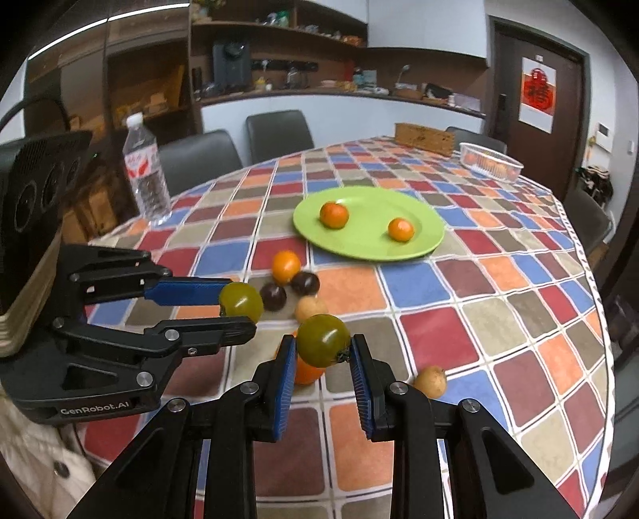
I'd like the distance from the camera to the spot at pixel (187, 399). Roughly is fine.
About 16 cm.

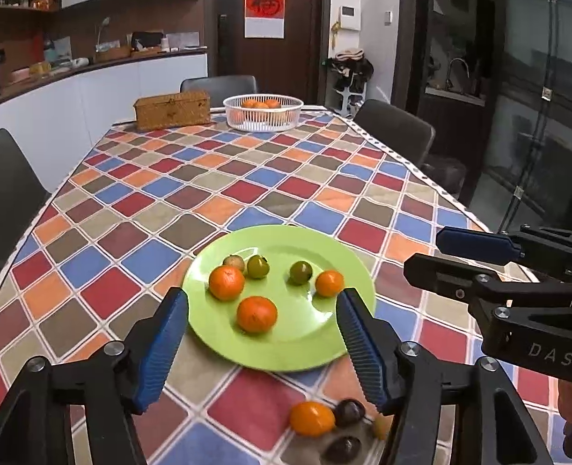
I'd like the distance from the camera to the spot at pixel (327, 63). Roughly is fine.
About 200 cm.

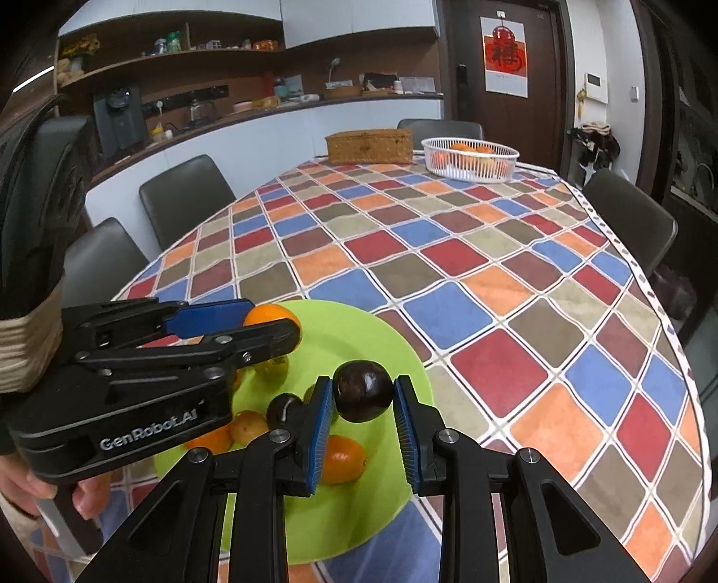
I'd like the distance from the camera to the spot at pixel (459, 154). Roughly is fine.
About 55 cm.

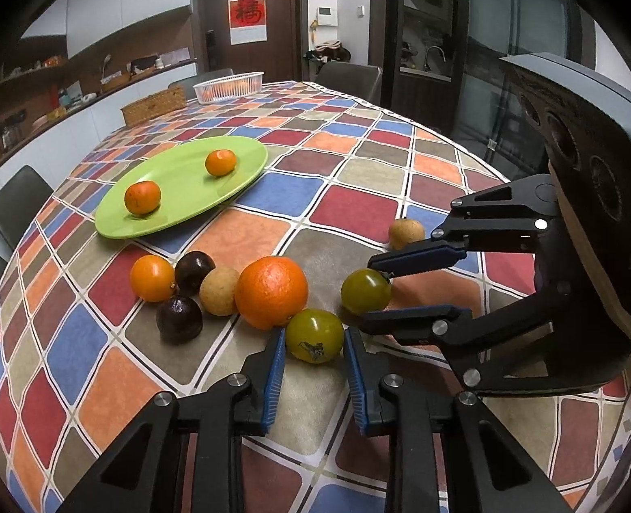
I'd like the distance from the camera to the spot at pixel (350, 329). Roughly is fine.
About 11 cm.

